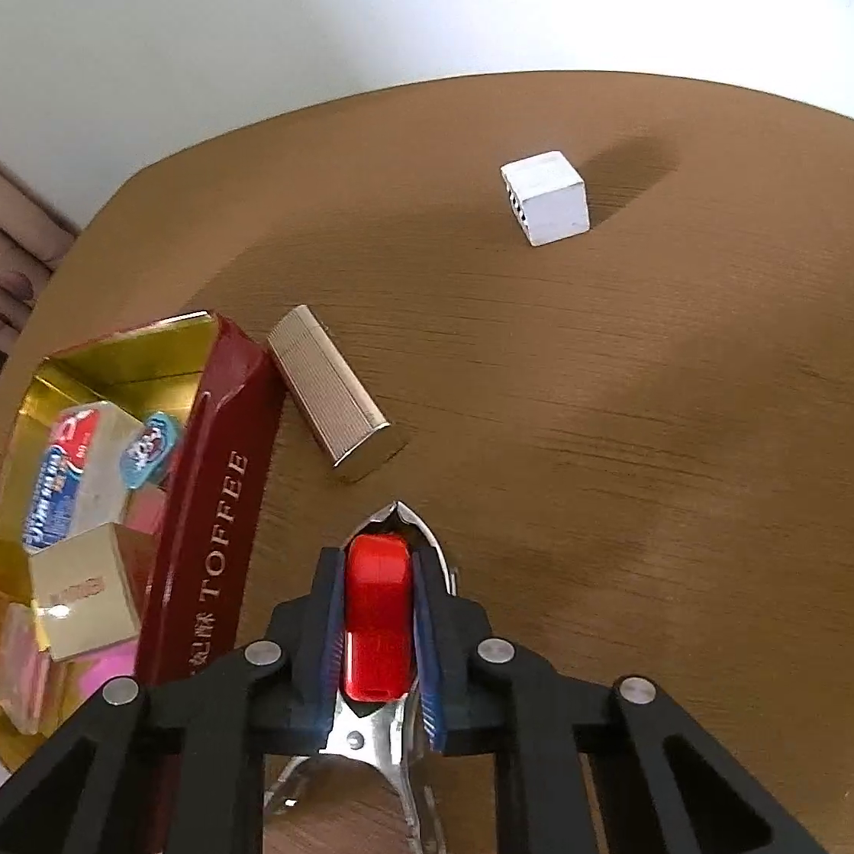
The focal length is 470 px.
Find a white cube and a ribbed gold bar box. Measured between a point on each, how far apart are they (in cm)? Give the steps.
White cube: pixel (546, 203), depth: about 17.6 cm
Ribbed gold bar box: pixel (336, 405), depth: about 18.5 cm
Offset in the image plane: about 12.6 cm
Depth offset = 18.5 - 17.6 = 0.9 cm
Straight-line distance = sqrt(offset in the image plane^2 + depth offset^2) = sqrt(12.6^2 + 0.9^2) = 12.6 cm
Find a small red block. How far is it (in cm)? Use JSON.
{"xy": [378, 626], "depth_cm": 10.4}
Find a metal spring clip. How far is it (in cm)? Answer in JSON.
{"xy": [359, 733], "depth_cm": 12.4}
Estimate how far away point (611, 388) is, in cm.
15.6
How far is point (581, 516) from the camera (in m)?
0.144
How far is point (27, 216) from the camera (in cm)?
65.4
